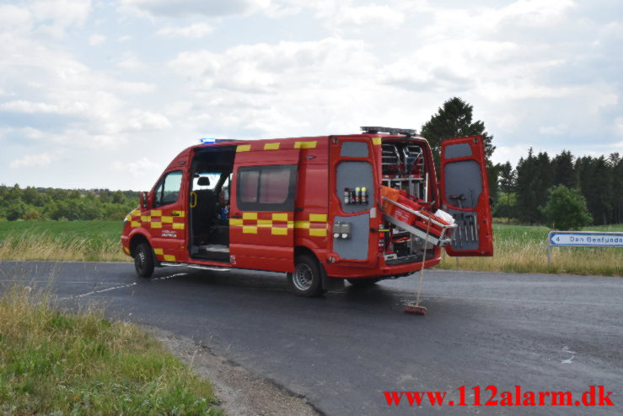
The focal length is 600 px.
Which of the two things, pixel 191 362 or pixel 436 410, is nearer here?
pixel 436 410

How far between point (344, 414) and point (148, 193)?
8591mm

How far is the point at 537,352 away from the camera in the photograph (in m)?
6.35

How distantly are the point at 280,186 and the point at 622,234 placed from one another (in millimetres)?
7877

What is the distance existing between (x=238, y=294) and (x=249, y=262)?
60 cm

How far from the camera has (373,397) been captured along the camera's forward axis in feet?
16.5

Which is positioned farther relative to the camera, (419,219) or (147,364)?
(419,219)

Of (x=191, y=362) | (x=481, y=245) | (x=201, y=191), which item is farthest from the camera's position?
(x=201, y=191)

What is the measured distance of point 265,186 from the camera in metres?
10.0

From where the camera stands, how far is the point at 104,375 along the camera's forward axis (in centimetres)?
519

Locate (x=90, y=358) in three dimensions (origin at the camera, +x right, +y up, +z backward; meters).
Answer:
(-2.12, -1.44, -5.73)

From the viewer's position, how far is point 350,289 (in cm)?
1052

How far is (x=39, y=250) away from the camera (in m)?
18.2

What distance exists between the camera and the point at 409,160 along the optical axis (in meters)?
9.88

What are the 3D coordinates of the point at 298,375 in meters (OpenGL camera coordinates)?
(-0.12, -1.60, -5.70)

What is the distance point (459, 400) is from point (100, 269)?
11616 millimetres

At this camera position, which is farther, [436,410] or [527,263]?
[527,263]

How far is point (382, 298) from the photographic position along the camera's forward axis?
9.68m

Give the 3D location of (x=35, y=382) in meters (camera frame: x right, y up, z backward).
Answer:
(-2.30, -1.45, -4.96)

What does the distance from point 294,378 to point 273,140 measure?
5257 mm

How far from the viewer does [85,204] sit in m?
71.2

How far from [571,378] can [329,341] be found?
264 centimetres

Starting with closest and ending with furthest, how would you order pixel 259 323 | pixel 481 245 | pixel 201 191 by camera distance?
pixel 259 323
pixel 481 245
pixel 201 191
